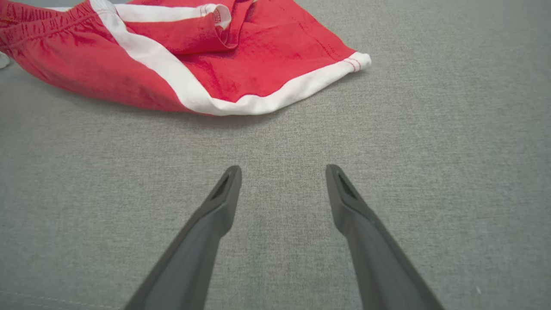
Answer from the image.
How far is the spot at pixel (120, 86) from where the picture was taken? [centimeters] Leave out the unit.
17.1
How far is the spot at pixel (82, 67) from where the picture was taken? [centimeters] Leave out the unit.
17.6
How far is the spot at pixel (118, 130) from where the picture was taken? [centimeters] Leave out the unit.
18.0
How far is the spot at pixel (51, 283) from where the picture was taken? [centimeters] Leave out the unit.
13.9
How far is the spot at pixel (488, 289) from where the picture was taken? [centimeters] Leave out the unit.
11.5
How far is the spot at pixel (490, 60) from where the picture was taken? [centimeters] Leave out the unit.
18.2
